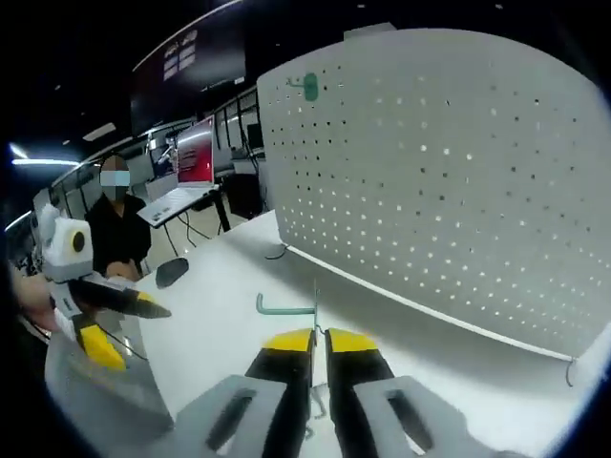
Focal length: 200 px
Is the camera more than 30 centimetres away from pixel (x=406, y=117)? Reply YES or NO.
NO
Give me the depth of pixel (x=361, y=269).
Estimated at 32.6 centimetres.
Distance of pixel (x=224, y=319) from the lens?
Estimated at 28.9 centimetres.
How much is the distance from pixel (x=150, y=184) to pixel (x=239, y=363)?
Approximately 466.6 centimetres.
